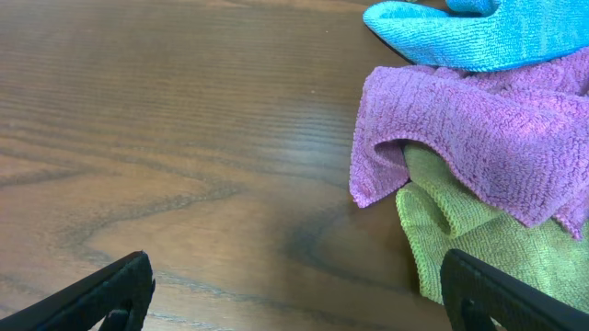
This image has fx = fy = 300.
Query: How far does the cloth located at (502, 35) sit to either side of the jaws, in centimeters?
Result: right: 12
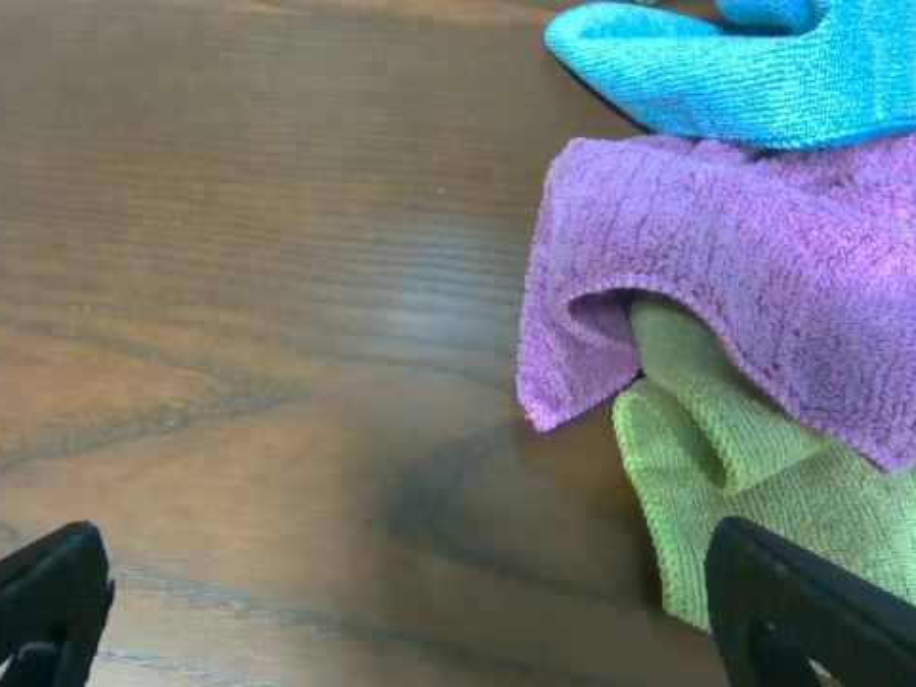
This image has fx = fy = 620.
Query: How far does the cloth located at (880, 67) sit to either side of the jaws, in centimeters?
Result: right: 14
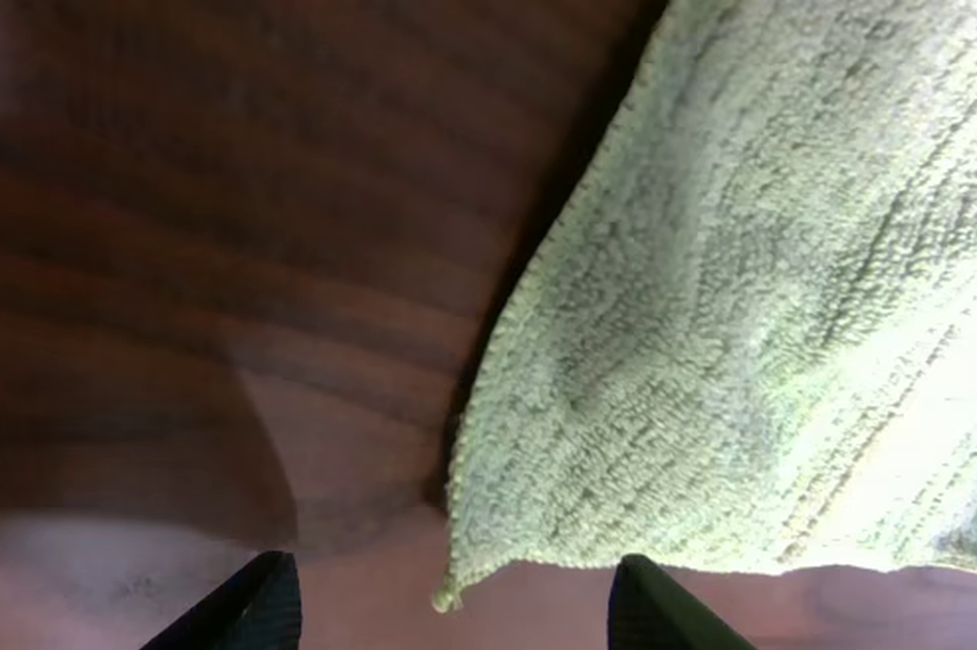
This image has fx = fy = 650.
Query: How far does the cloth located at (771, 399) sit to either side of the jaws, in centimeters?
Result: right: 7
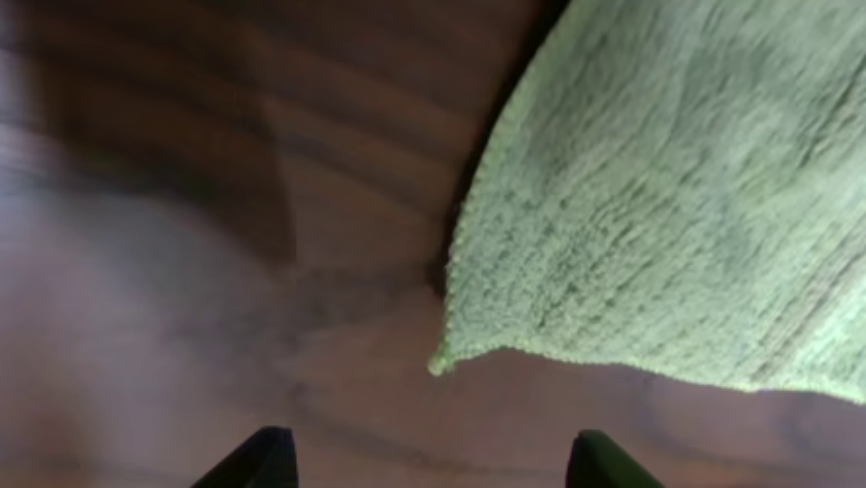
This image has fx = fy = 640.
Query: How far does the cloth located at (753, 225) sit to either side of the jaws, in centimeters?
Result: right: 8
